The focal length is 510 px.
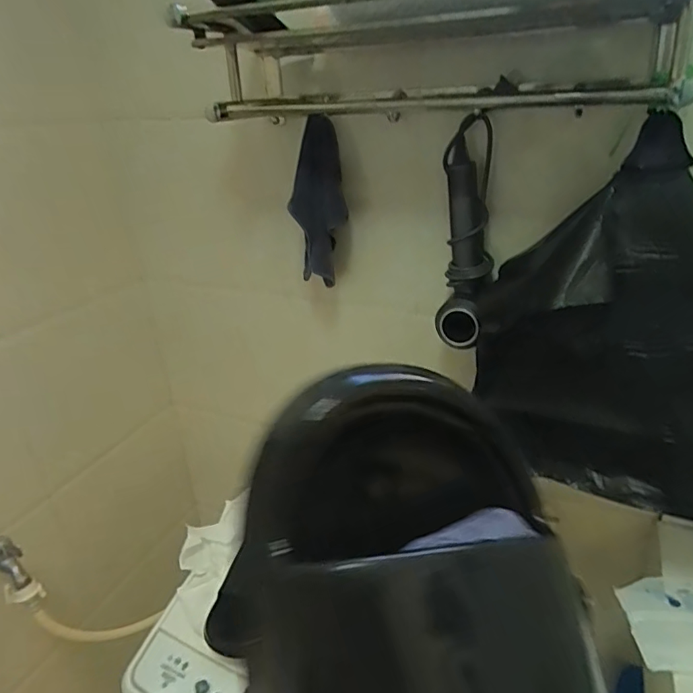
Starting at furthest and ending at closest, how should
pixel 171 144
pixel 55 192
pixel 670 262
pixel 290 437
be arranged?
pixel 55 192 > pixel 171 144 > pixel 670 262 > pixel 290 437

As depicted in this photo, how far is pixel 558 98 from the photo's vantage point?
516 millimetres

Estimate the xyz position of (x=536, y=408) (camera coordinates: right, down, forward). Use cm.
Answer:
(24.2, 7.8, 65.0)

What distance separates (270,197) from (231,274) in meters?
0.24

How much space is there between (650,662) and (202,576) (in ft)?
1.93

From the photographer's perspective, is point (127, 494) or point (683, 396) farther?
point (127, 494)

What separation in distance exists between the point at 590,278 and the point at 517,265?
0.13m

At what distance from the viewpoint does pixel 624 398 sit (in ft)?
1.96

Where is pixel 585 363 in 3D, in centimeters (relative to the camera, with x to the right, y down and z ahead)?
(28.7, 2.1, 61.5)

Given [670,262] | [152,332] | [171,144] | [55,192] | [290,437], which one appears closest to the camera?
[290,437]

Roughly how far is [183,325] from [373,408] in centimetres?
110.8

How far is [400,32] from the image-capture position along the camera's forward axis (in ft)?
1.87

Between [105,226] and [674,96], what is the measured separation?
1027 mm

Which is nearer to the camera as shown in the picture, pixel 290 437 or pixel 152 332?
pixel 290 437

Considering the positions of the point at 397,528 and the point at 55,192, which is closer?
the point at 397,528

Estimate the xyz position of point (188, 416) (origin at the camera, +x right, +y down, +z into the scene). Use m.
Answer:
(-0.385, 0.171, 1.245)

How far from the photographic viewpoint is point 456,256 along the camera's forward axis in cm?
70.6

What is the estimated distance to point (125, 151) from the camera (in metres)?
0.96

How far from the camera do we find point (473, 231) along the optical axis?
68.1cm

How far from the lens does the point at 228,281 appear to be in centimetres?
111.7

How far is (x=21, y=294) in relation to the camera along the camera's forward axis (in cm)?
82.9

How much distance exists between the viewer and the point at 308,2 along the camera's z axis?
0.52 meters

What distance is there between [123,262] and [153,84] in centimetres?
48.5
